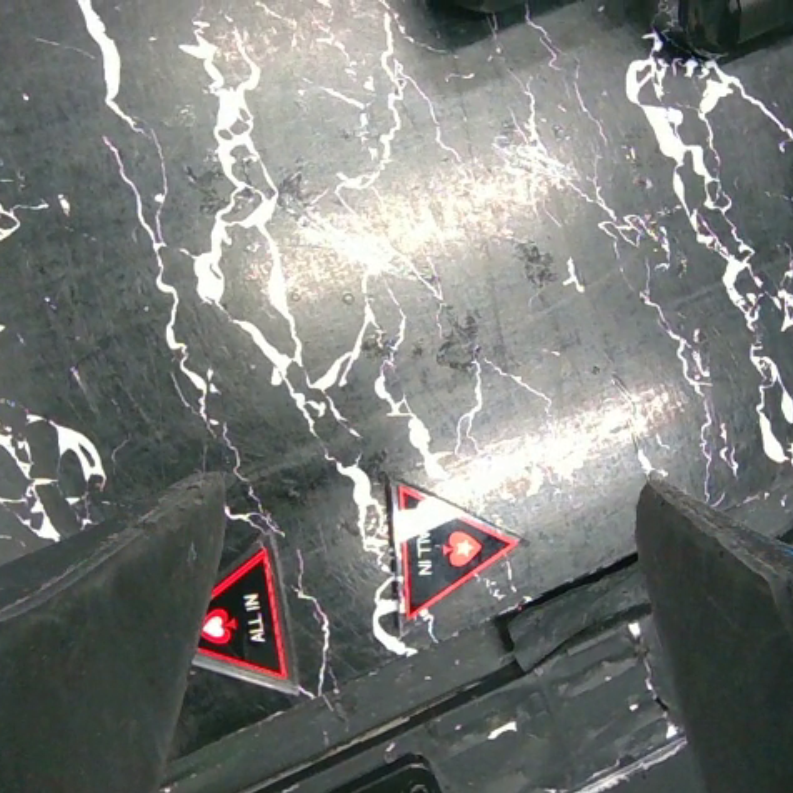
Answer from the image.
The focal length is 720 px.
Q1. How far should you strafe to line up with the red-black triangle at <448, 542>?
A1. Just about 0.7 centimetres right.

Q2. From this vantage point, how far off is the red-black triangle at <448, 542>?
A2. 31.7 centimetres.

